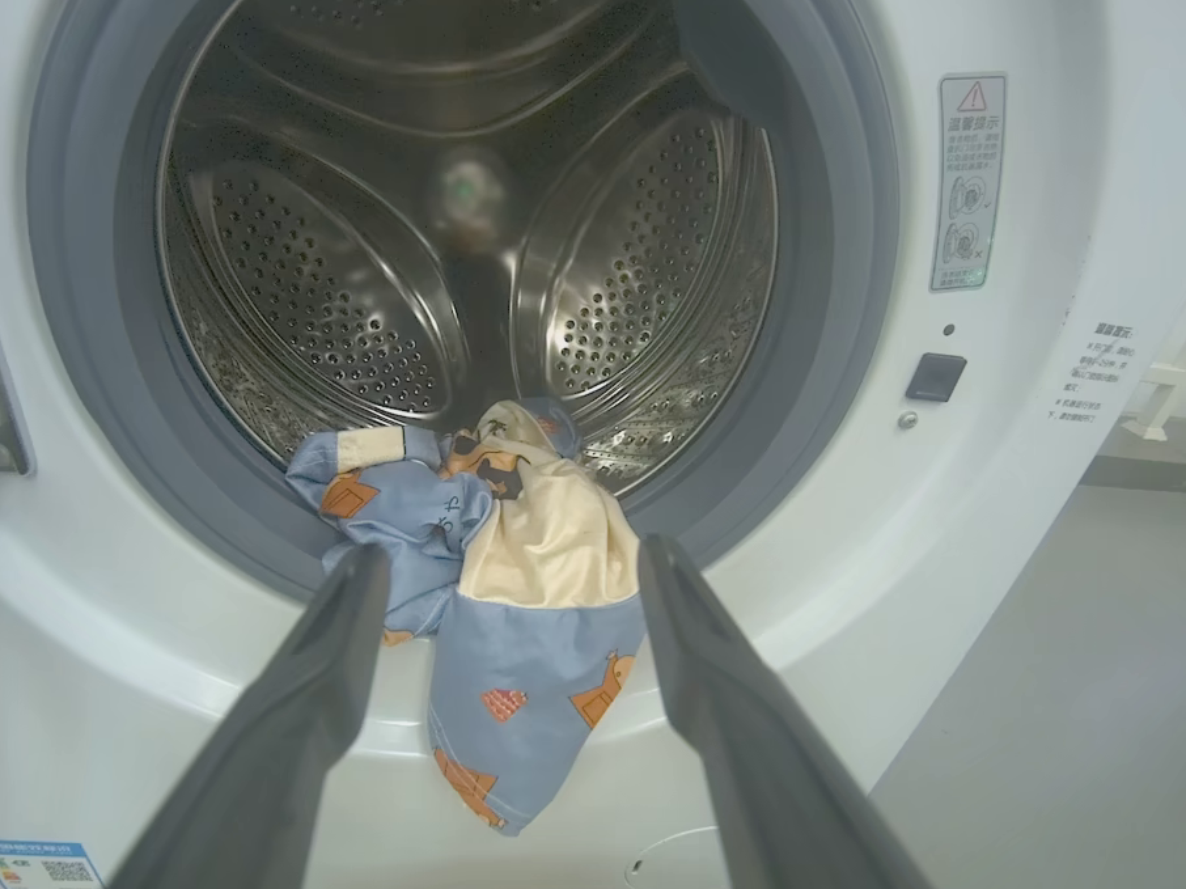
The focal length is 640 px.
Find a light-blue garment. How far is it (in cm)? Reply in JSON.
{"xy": [528, 663], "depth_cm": 30.8}
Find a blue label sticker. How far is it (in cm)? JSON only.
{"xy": [45, 872], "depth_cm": 38.9}
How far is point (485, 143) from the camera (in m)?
0.528
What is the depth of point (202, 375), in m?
0.328
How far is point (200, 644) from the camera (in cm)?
32.0
